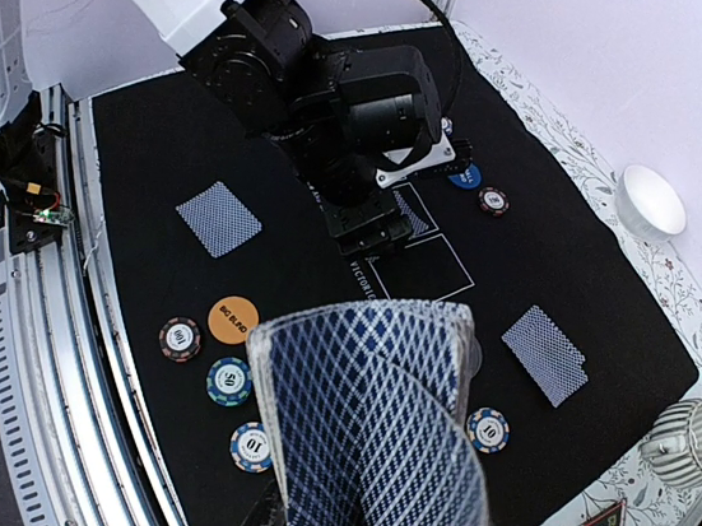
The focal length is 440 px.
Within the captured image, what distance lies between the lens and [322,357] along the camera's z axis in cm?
6.7

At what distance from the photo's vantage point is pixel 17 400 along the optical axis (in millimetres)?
324

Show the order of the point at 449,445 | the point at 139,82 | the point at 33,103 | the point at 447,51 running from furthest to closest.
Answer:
the point at 447,51
the point at 139,82
the point at 33,103
the point at 449,445

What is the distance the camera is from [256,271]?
42.8 cm

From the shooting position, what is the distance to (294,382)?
0.064 meters

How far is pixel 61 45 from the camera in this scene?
0.503 metres

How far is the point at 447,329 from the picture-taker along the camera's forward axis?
64 mm

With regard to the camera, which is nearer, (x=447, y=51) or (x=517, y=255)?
(x=517, y=255)

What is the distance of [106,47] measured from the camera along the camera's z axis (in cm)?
55.0

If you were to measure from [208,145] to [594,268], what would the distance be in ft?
1.655

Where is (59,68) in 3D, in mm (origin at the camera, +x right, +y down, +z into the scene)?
(-459, -308, 530)

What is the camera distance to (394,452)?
0.065 metres

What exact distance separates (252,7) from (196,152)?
0.994ft

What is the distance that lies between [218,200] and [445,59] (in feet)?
1.479

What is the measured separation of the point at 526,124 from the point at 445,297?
1.162 feet

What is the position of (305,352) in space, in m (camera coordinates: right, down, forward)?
(-0.007, 0.014, 0.066)

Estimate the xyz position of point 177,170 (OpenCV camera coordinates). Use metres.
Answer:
(-0.205, -0.111, 0.480)

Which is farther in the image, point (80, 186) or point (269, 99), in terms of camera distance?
point (80, 186)

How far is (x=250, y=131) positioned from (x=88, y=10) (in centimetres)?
47.0

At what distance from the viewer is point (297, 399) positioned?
6.4 centimetres

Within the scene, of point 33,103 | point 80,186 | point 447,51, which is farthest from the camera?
point 447,51

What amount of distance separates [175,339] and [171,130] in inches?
11.17

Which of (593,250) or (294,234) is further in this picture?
(593,250)
